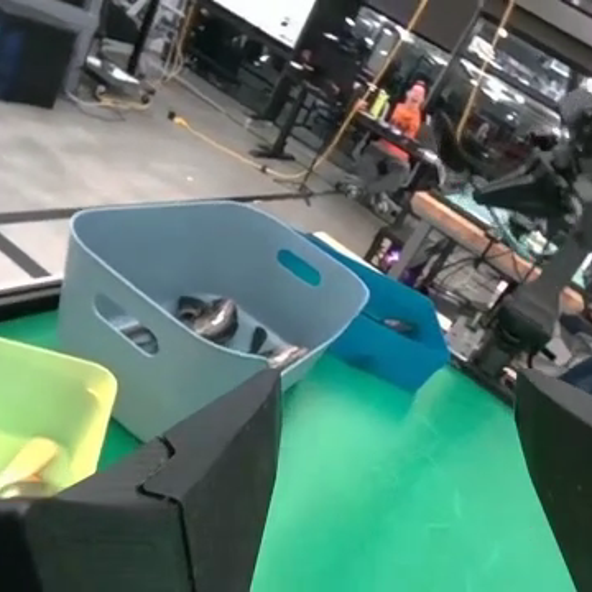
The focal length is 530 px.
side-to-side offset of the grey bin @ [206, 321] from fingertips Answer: 15.5 centimetres left.
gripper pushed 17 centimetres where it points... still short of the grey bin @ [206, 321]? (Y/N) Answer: Y.
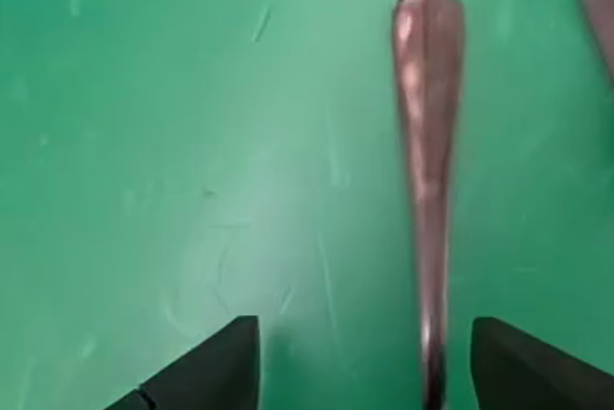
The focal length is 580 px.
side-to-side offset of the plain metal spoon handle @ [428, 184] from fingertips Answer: 1.5 centimetres right.
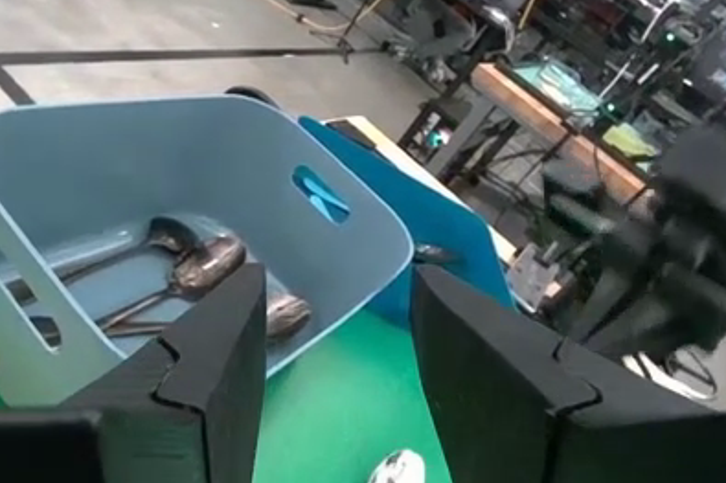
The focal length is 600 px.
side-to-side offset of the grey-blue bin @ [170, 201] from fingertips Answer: 10.3 centimetres left.
